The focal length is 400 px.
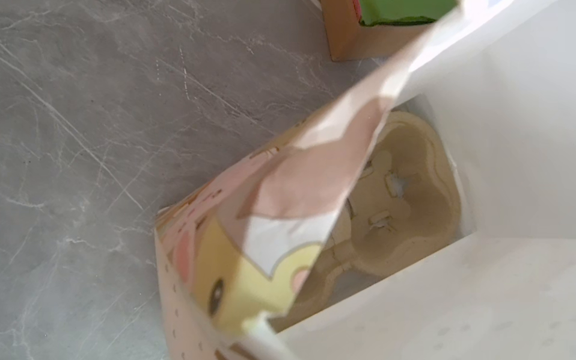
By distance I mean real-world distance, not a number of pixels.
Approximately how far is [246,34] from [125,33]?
0.307ft

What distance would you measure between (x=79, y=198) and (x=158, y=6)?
0.15m

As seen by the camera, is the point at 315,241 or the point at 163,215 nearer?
the point at 315,241

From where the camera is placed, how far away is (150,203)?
30.4cm

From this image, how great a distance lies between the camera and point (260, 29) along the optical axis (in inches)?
13.49

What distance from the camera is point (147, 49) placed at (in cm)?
31.9

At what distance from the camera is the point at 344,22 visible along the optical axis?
320 mm

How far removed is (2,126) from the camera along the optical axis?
28.8 cm

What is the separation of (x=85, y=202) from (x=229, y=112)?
0.12 metres

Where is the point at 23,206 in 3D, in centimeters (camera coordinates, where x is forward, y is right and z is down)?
(28.5, -18.5, 1.8)

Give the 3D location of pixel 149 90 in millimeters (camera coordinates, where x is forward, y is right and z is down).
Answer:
(315, -106, -64)

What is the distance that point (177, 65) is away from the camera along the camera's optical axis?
32.2cm

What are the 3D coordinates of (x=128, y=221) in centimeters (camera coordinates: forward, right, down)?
(29.9, -11.7, 2.9)

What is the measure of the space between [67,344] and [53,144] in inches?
5.22

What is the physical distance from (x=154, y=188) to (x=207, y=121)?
0.209 feet

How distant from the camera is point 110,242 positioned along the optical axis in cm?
29.5

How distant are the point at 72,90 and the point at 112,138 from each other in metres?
0.04

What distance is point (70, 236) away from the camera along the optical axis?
0.29 m

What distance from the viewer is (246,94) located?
1.090 feet
